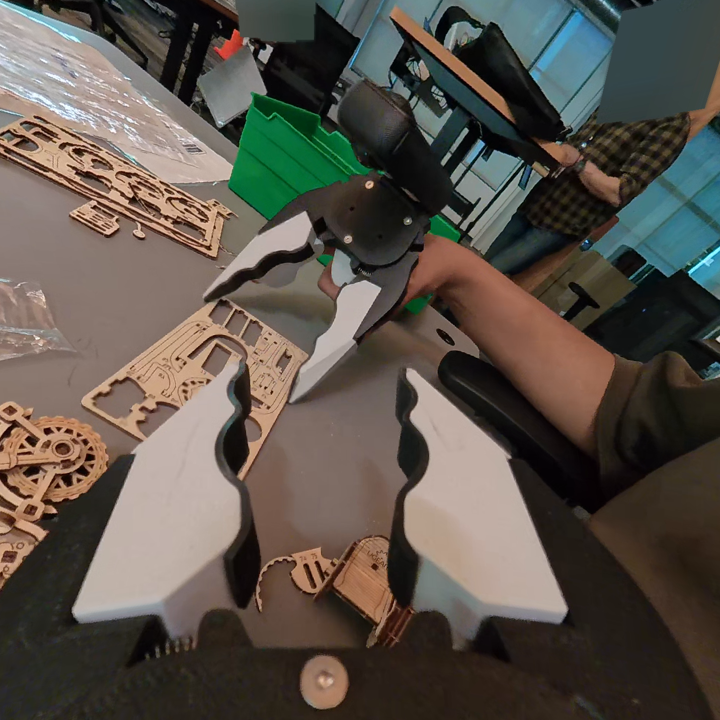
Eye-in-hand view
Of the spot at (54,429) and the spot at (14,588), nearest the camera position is the spot at (14,588).
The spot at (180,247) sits 35.4 centimetres from the camera.
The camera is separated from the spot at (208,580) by 6.1 centimetres.
